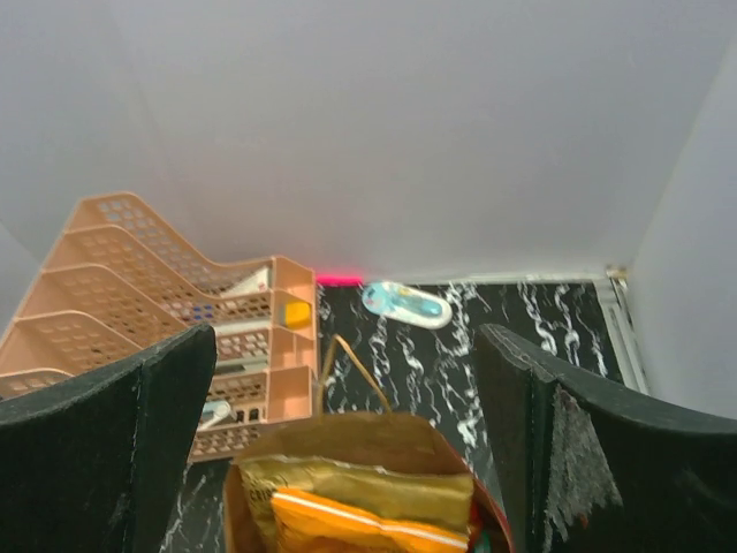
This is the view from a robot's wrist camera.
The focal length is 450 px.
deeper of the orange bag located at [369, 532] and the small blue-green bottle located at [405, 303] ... small blue-green bottle
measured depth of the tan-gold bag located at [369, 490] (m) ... 0.391
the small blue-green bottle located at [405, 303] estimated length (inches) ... 6.7
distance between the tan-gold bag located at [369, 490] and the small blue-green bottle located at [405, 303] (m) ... 0.463
